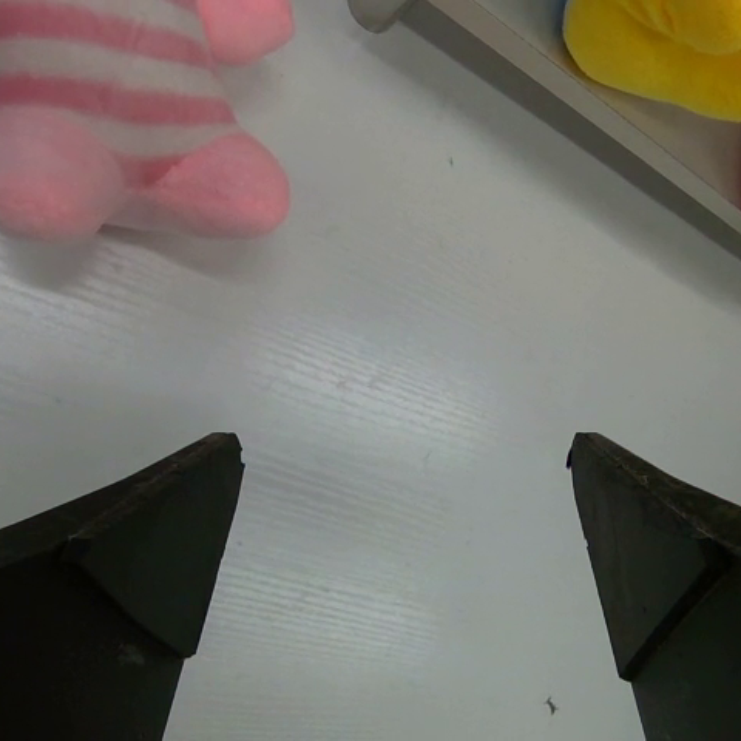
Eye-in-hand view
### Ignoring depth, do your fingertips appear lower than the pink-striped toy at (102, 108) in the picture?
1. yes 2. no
1.

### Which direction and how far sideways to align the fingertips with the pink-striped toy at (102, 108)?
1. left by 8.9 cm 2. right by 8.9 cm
1.

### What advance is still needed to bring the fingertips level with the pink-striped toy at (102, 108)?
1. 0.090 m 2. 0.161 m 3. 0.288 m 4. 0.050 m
1.

